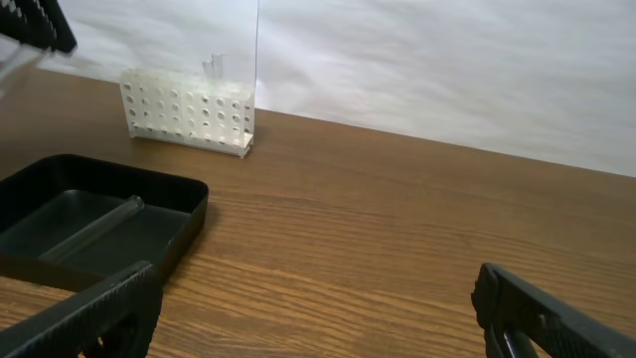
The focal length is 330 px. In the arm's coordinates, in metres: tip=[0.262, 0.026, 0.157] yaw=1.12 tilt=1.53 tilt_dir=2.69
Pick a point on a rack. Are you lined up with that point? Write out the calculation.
Rack: at (189, 112)
Going straight down, the gripper lands: below the image
Offset right in the image: about -0.181 m
Offset up in the image: about 0.378 m
Image right, in the arm's axes = (cos(yaw), sin(yaw)) = (cos(1.12), sin(1.12)) = (0.436, 0.900)
Image up, in the arm's axes = (-sin(yaw), cos(yaw)) = (-0.900, 0.436)
Move = offset right * image right + offset up * image up = -0.181 * (0.436, 0.900) + 0.378 * (-0.900, 0.436) = (-0.419, 0.002) m
Target = tip + move = (0.262, 0.026) + (-0.419, 0.002) = (-0.157, 0.028) m
Distance to move = sqrt((-0.419)^2 + 0.002^2) = 0.419 m
Lined up (within 0.02 m)? 0.419 >= 0.02, so no
